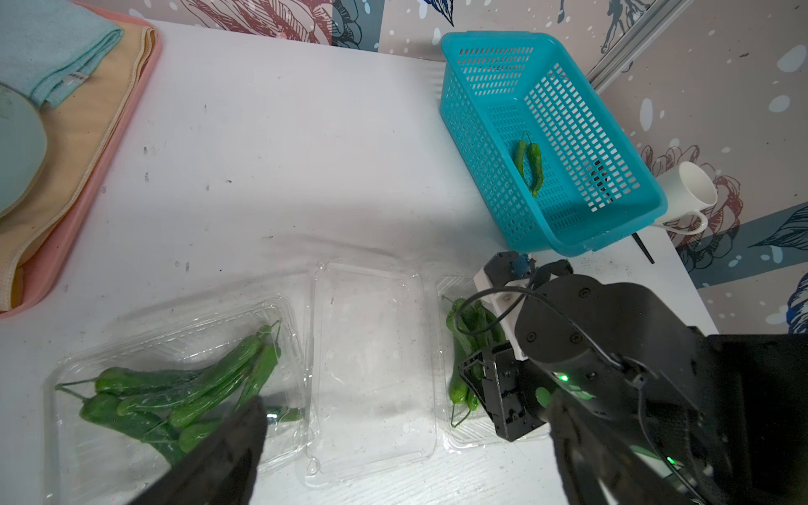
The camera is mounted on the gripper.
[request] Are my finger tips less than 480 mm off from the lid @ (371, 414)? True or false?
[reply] true
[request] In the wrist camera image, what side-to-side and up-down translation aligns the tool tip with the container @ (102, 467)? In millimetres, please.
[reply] left by 252 / down by 174
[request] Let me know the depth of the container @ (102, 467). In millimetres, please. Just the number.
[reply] 237
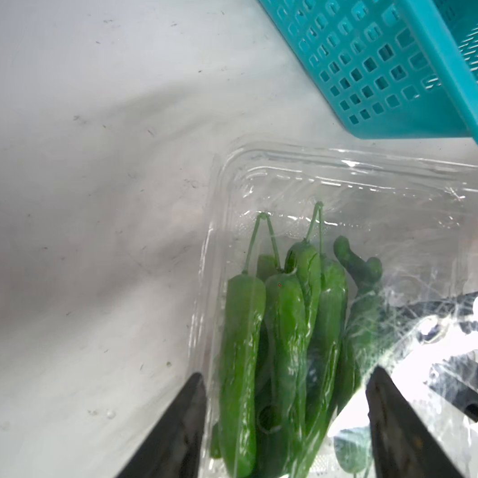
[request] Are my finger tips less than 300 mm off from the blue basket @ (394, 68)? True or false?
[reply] true
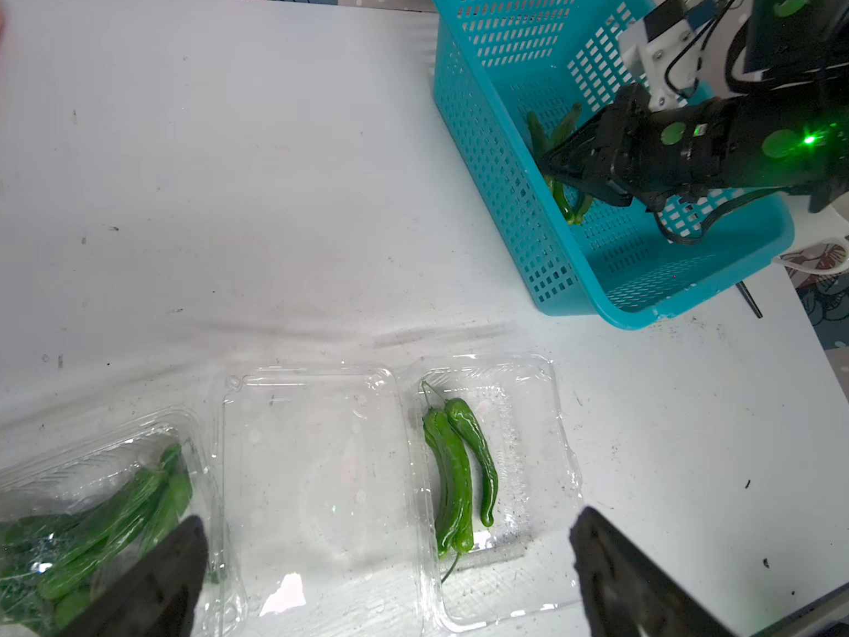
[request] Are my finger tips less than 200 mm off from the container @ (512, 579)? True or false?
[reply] false
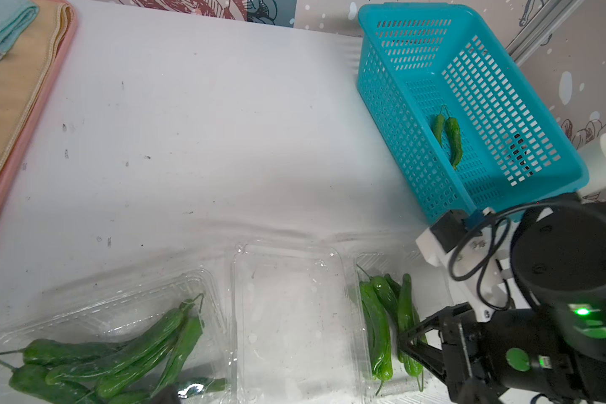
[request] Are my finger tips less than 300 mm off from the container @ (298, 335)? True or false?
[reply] true
